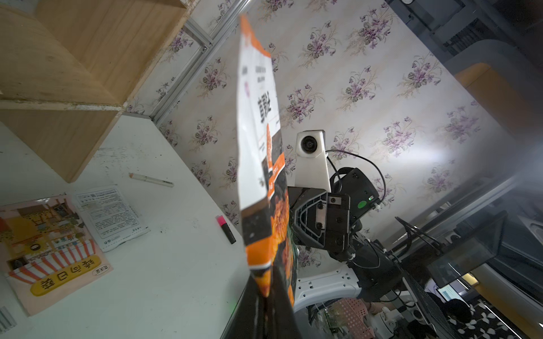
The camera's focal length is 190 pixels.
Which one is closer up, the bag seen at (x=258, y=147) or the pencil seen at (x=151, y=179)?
the bag
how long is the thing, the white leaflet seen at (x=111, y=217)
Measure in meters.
0.139m
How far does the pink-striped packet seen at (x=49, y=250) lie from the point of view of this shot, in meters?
0.317m
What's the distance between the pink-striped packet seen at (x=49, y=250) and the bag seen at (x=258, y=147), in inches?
18.0in
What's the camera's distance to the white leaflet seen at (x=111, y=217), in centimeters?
42.5cm
